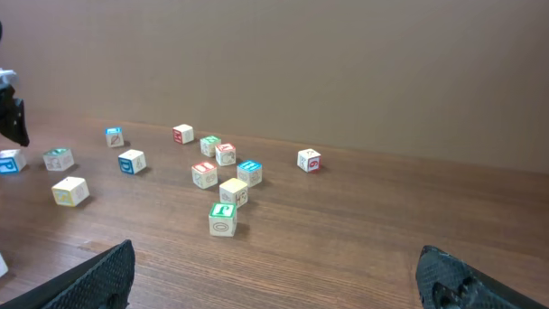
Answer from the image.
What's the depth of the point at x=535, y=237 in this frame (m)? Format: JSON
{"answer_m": 0.383}
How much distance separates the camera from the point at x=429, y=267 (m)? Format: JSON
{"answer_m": 0.088}
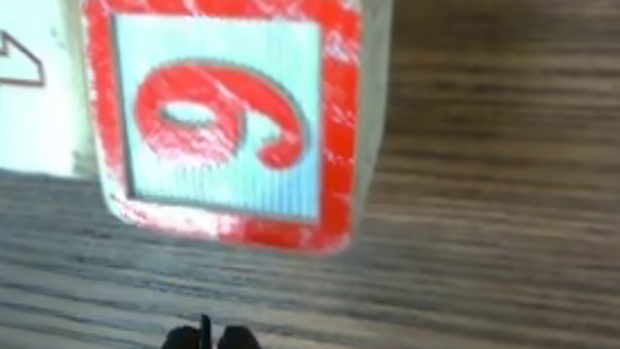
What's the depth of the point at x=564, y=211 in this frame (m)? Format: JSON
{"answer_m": 0.107}
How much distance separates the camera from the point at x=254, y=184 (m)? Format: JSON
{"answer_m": 0.079}
